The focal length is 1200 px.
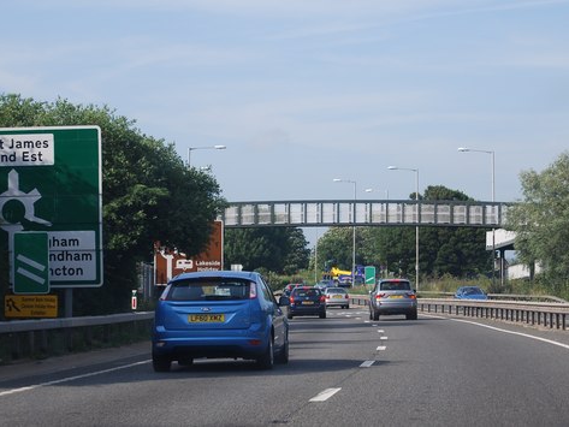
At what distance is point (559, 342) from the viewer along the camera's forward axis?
2735cm

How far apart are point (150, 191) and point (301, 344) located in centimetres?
1474

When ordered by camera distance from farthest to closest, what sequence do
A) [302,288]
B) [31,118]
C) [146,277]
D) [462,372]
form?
[146,277] > [302,288] > [31,118] > [462,372]

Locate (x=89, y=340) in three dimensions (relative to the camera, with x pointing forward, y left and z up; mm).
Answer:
(27277, 4397, -2879)

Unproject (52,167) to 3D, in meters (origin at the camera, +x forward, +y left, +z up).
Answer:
(27.12, 5.20, 1.02)

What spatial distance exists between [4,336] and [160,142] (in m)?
21.8

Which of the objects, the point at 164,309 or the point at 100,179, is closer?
the point at 164,309

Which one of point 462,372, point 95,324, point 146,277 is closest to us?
point 462,372

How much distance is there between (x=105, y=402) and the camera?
46.1 ft

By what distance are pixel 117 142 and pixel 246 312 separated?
25.9 meters

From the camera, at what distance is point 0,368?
20.6m

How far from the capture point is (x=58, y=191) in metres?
27.1

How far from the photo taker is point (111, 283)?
141ft

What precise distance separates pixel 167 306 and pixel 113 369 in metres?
2.29

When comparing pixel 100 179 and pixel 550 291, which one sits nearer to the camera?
pixel 100 179

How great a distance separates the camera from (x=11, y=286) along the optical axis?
26404mm

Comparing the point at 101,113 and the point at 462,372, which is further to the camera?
the point at 101,113

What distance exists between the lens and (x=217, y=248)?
54.1 metres

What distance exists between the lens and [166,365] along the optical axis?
62.1 feet

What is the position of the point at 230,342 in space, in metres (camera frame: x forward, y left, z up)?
(18.19, 0.82, -1.94)

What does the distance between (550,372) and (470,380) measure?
2047 mm

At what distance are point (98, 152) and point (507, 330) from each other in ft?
48.9

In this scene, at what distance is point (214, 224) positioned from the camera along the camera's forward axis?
51275mm
